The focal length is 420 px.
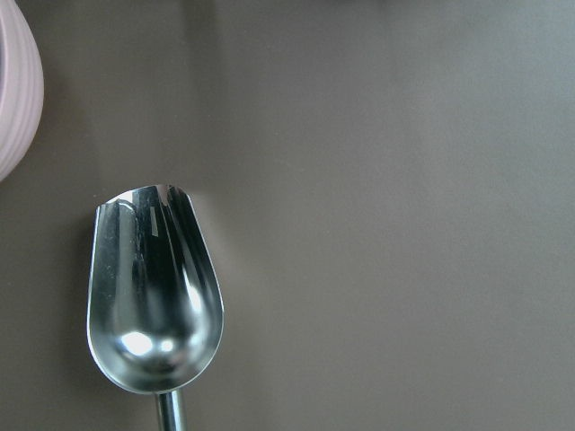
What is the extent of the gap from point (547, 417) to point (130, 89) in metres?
0.420

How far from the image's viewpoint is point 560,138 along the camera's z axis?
0.320 metres

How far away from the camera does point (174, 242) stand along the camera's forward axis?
0.318 meters

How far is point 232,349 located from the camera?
0.332 meters

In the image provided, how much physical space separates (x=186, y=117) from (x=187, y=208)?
72 mm

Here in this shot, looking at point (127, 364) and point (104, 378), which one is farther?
point (104, 378)

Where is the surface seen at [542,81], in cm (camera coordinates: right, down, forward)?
(19.5, -10.3, 31.9)

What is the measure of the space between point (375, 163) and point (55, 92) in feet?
0.842

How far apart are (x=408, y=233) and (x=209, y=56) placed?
0.207 metres

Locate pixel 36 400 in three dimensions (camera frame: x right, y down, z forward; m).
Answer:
(-0.205, 0.152, 0.335)

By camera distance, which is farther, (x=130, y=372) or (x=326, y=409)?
(x=326, y=409)

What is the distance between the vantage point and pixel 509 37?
31.8 centimetres

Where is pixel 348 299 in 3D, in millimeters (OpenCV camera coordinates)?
(47, 68, 328)

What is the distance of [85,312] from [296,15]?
0.286 metres

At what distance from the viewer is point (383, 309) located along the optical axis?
1.077ft

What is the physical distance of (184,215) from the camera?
1.047ft

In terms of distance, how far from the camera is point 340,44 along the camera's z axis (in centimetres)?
32.0

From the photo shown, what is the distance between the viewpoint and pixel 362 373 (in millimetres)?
331

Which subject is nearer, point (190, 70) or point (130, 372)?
point (130, 372)

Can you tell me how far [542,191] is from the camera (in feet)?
1.057

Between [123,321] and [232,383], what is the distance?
9.9 centimetres
